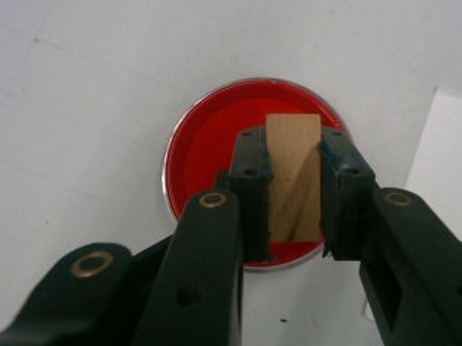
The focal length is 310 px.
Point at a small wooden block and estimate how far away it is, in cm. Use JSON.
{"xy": [292, 130], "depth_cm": 9.5}
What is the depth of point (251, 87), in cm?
13.0
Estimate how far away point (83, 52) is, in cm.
15.0
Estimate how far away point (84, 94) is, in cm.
14.7
